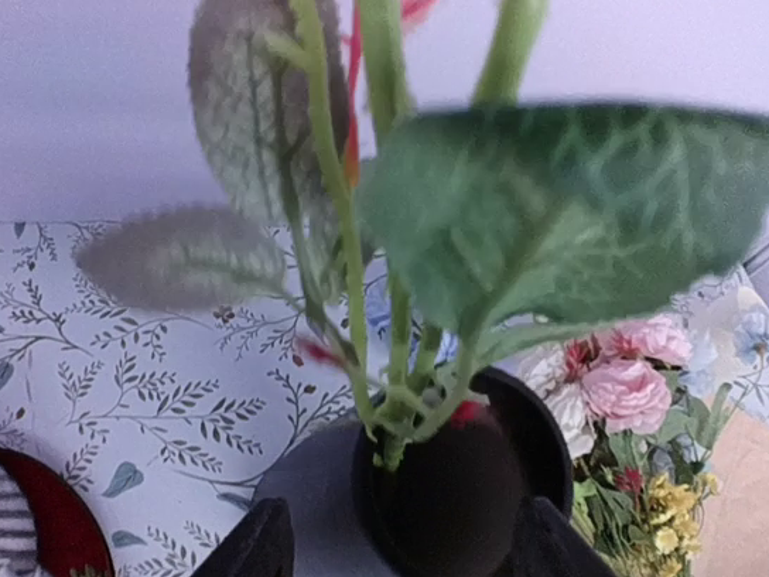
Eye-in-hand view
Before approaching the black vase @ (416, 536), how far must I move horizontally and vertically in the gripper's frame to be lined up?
0.4 centimetres to the right; 2.2 centimetres down
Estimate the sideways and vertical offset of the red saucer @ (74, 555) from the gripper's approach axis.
19.7 centimetres to the left; 15.4 centimetres down
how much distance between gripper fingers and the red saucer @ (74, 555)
25.5 centimetres
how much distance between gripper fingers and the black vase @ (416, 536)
2.4 centimetres
